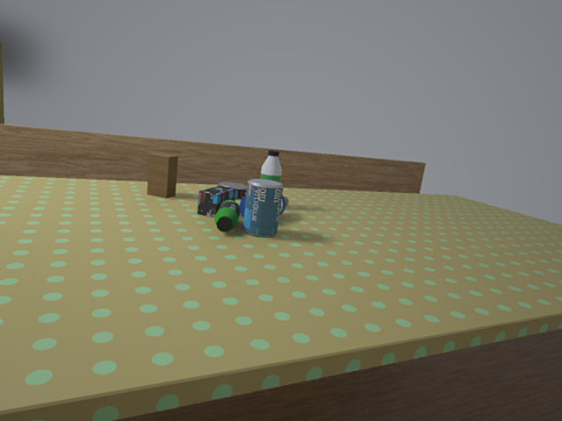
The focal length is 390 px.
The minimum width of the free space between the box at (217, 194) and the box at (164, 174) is 5.3 in.
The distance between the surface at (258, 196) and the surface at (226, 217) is 2.9 in.
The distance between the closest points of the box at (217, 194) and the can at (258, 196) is 3.6 in.
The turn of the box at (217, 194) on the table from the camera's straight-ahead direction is 15°.
